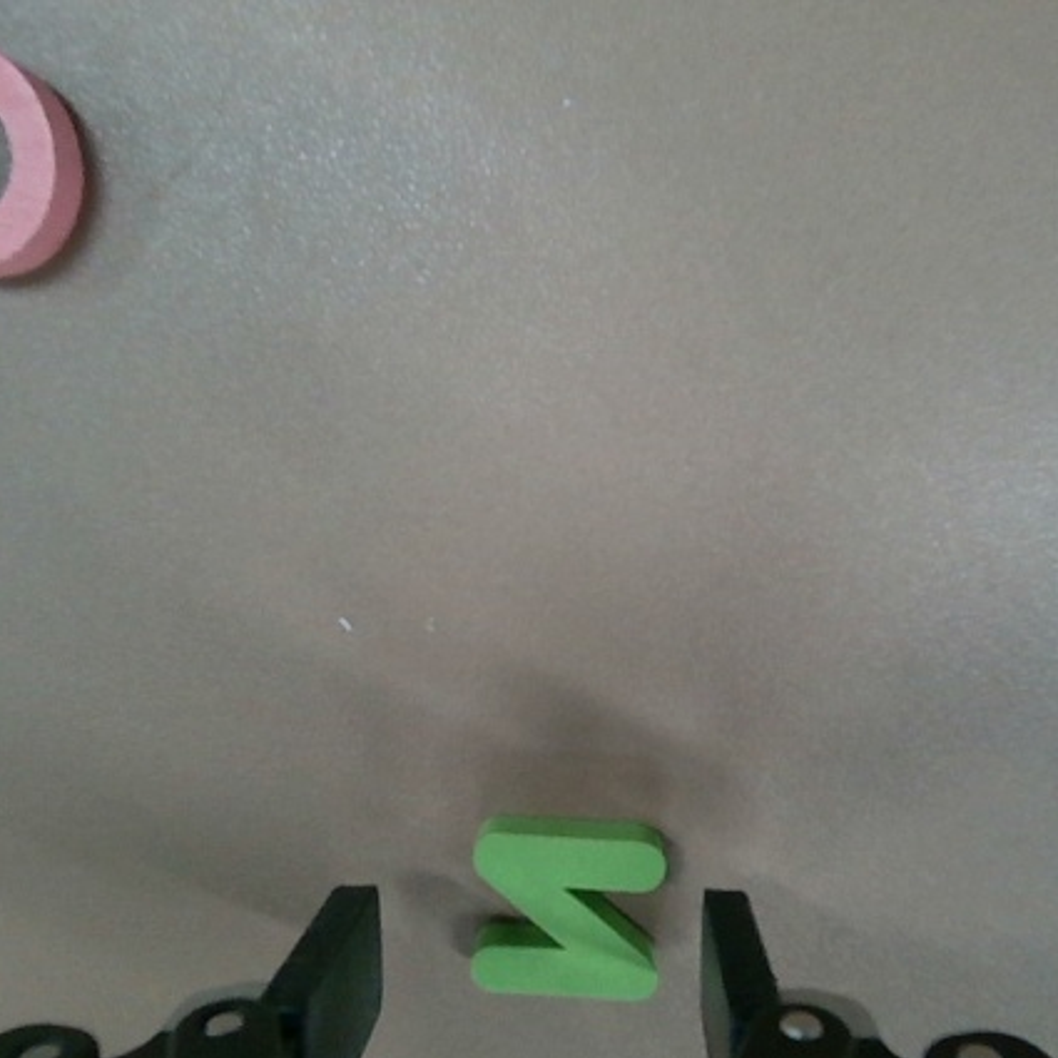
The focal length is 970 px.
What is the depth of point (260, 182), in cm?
14.6
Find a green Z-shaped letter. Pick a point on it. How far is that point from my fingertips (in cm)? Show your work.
Where the fingertips would meet: at (537, 972), depth ≈ 16.4 cm
Green Z-shaped letter: at (553, 865), depth ≈ 16.1 cm
Forward = object depth - fingertip depth = 16.1 - 16.4 = -0.3 cm
Right of the fingertips ≈ 0.3 cm
Down from the fingertips ≈ -1.9 cm
Distance = √(forward² + right² + down²) = √((-0.3)² + 0.3² + (-1.9)²) = 1.9 cm
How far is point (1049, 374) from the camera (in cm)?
14.7
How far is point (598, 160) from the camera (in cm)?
14.4
